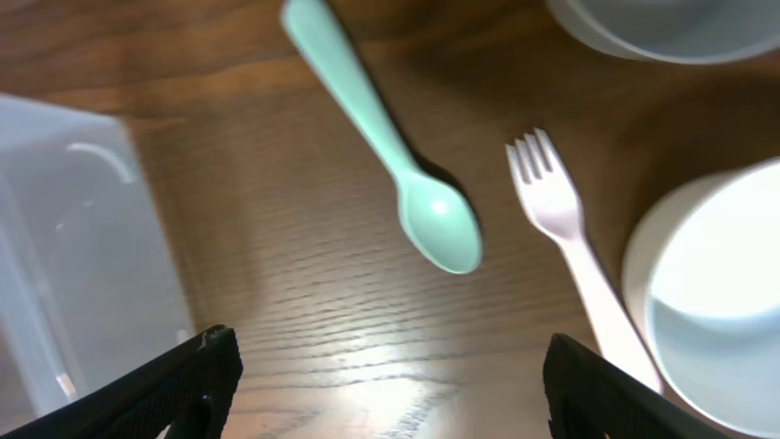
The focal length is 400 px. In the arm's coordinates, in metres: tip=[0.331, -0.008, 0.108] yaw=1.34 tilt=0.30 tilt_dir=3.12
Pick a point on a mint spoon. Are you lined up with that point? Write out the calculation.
Mint spoon: pixel (436, 218)
Where the gripper would land: (402, 251)
Error right in the image ≈ 0.018 m
Error up in the image ≈ 0.019 m
Image right, in the arm's axes = (cos(yaw), sin(yaw)) = (cos(1.34), sin(1.34)) = (0.229, 0.973)
Image up, in the arm's axes = (-sin(yaw), cos(yaw)) = (-0.973, 0.229)
Move = error right * image right + error up * image up = 0.018 * (0.229, 0.973) + 0.019 * (-0.973, 0.229) = (-0.014, 0.022) m
Goal = tip + move = (0.331, -0.008) + (-0.014, 0.022) = (0.317, 0.014) m
Distance to move = sqrt((-0.014)^2 + 0.022^2) = 0.026 m
Lined up (within 0.02 m)? 0.026 >= 0.02, so no
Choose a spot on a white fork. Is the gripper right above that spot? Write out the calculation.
White fork: pixel (549, 195)
Where the gripper would land: (402, 251)
Error right in the image ≈ 0.074 m
Error up in the image ≈ 0.031 m
Image right, in the arm's axes = (cos(yaw), sin(yaw)) = (cos(1.34), sin(1.34)) = (0.229, 0.973)
Image up, in the arm's axes = (-sin(yaw), cos(yaw)) = (-0.973, 0.229)
Move = error right * image right + error up * image up = 0.074 * (0.229, 0.973) + 0.031 * (-0.973, 0.229) = (-0.013, 0.079) m
Goal = tip + move = (0.331, -0.008) + (-0.013, 0.079) = (0.318, 0.071) m
Distance to move = sqrt((-0.013)^2 + 0.079^2) = 0.080 m
Lined up (within 0.02 m)? 0.080 >= 0.02, so no
